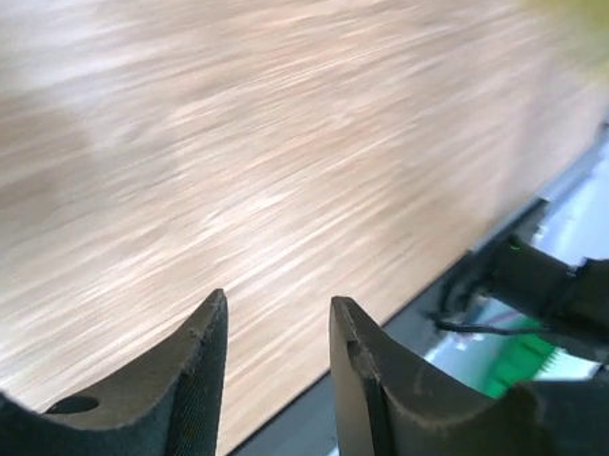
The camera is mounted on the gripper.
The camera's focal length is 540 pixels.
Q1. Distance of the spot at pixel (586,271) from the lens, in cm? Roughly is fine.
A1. 47 cm

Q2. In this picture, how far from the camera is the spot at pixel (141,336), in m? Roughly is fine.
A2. 0.20 m

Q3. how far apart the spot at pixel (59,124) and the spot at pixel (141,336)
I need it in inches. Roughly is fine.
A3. 4 in

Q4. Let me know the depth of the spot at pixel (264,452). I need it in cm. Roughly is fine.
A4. 34 cm

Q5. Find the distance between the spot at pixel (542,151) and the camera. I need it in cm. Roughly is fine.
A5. 51 cm

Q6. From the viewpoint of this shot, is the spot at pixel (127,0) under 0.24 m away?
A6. yep

